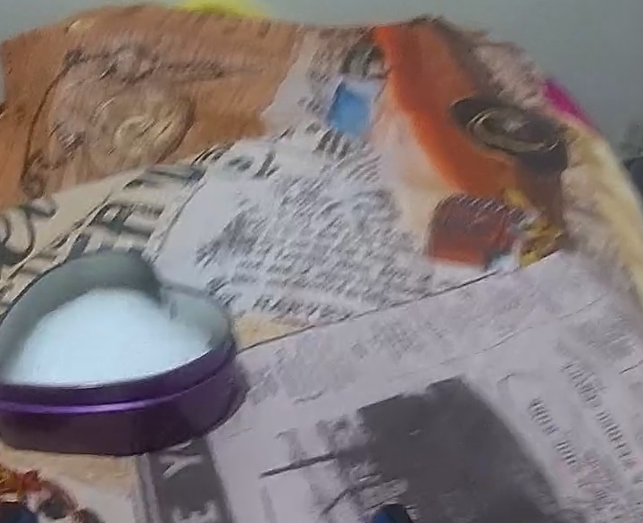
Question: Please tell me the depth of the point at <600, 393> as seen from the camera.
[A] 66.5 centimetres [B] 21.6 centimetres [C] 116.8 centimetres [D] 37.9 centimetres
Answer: [B] 21.6 centimetres

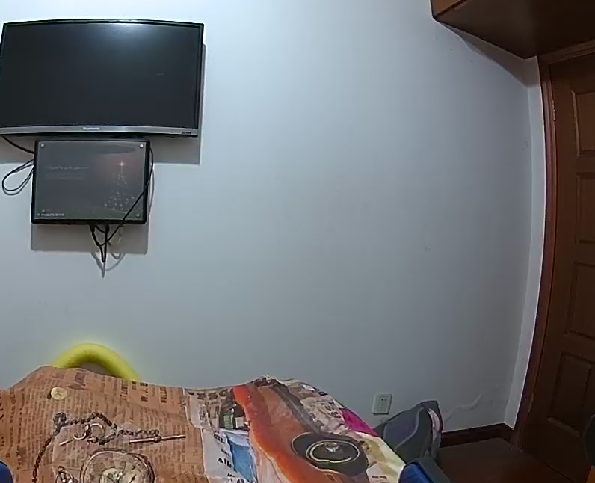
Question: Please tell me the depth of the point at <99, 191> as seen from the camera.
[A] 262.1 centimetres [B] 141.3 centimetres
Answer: [B] 141.3 centimetres

